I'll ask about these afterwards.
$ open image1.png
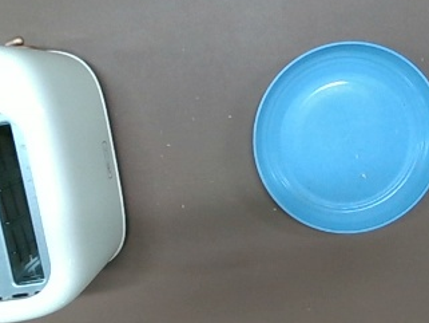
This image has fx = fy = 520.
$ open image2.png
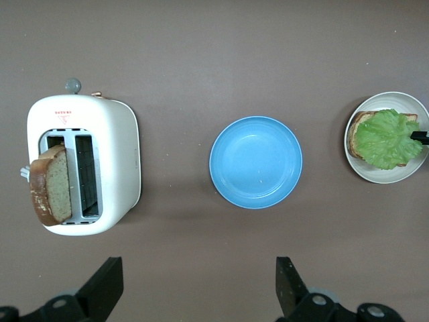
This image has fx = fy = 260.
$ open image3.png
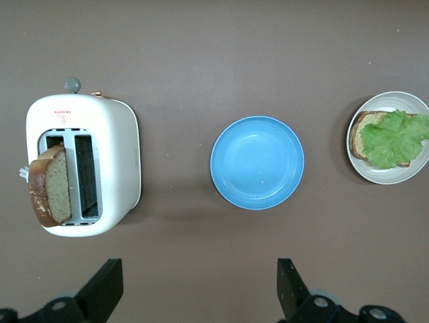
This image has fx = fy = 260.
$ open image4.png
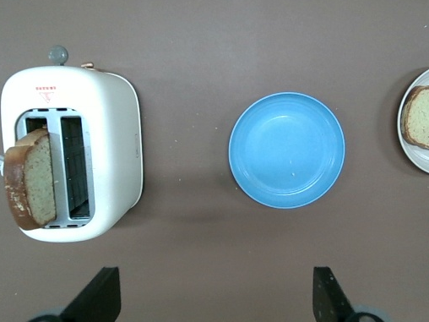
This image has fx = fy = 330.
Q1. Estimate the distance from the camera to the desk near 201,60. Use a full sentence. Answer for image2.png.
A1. The z-distance from the camera to the desk near 201,60 is 53.7 cm.

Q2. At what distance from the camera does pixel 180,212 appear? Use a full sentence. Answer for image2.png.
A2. The camera is separated from pixel 180,212 by 58.2 cm.

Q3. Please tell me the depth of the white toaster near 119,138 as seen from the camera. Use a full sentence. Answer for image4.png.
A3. The z-distance from the camera to the white toaster near 119,138 is 44.7 cm.

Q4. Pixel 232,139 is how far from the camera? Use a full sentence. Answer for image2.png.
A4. Pixel 232,139 sits 55.4 cm from the camera.

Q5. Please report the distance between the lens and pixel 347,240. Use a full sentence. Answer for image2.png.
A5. Pixel 347,240 is at a depth of 61.2 cm.

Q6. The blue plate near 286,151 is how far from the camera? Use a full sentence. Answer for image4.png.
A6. The blue plate near 286,151 lies at roughly 56.3 cm from the camera.

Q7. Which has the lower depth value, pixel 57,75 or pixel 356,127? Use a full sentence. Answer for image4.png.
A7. Of pixel 57,75 and pixel 356,127, the shallower in depth is pixel 57,75.

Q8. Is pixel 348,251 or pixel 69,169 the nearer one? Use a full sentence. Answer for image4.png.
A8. In the depth comparison of pixel 348,251 and pixel 69,169, the closer one is pixel 69,169.

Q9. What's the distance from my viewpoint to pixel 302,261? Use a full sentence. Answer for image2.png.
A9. In camera coordinates, pixel 302,261 has a depth of 61.3 cm.

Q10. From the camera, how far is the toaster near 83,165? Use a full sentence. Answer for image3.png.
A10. Seen from the camera, the toaster near 83,165 lies at a depth of 41.6 cm.

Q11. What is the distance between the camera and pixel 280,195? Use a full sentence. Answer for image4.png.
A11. Pixel 280,195 is at a depth of 57.1 cm.

